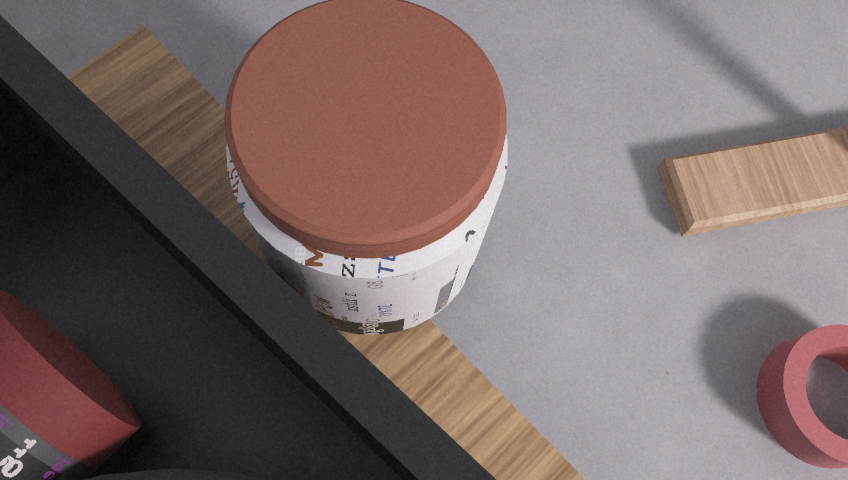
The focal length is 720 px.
point 115,228 distance from viewpoint (cm) ... 26.7
excess range of point 26,121 relative to point 332,7 (cm) ... 6.1
the jar near 368,158 z-depth (cm) ... 18.0
